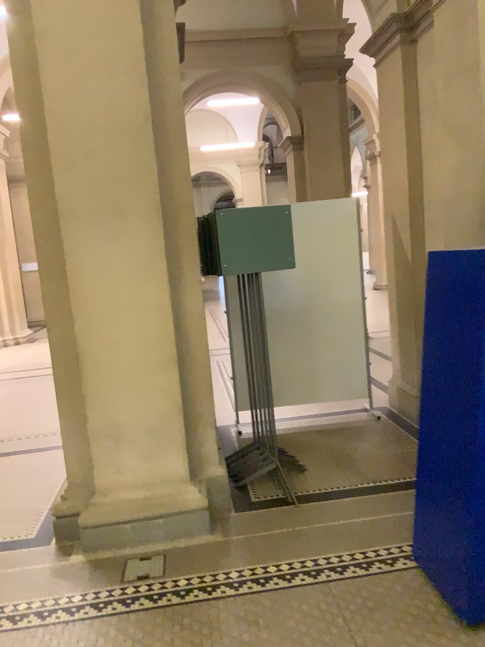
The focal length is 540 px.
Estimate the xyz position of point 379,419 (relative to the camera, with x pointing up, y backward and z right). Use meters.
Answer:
(-0.86, -4.70, 1.19)

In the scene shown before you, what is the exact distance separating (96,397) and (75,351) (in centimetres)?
29

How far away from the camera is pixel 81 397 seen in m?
3.03

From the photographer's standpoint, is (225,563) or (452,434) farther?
(225,563)

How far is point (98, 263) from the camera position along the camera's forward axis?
2.85m

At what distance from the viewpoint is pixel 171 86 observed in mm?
2928

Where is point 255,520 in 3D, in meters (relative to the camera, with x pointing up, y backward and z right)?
(-1.14, -3.08, 0.07)

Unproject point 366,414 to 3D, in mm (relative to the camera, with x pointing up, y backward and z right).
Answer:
(-831, -4812, 1100)

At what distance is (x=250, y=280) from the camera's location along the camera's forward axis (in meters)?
3.47

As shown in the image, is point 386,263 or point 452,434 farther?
point 386,263

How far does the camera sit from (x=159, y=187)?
2.90 meters

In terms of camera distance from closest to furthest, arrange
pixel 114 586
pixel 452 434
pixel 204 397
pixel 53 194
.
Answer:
1. pixel 452 434
2. pixel 114 586
3. pixel 53 194
4. pixel 204 397

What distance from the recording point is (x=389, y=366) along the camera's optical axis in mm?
4801

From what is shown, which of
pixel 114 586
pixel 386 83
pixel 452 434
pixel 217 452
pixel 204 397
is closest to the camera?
pixel 452 434

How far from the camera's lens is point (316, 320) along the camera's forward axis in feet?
15.7

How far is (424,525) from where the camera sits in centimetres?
237

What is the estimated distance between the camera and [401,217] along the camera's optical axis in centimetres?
450

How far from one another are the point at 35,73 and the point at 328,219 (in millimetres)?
2713

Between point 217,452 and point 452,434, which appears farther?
point 217,452

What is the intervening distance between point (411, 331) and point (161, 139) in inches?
103

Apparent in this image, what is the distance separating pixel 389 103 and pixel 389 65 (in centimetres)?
29

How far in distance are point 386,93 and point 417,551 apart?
3.67 metres

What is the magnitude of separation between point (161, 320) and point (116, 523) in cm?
113
